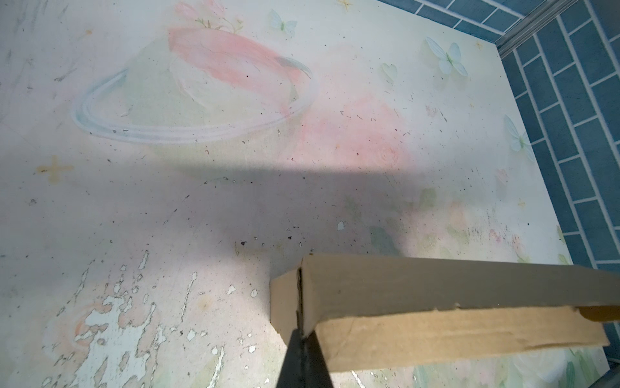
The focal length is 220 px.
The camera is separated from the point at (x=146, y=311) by 7.7in.
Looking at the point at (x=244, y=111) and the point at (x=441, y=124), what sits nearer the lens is the point at (x=244, y=111).
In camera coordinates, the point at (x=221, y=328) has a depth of 8.3in.
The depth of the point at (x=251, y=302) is 8.8in.
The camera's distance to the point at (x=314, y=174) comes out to 11.2in.
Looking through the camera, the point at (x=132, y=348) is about 7.3in away.
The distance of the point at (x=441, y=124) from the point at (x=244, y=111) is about 14.2in.
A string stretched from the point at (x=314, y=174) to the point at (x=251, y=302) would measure 6.3in.
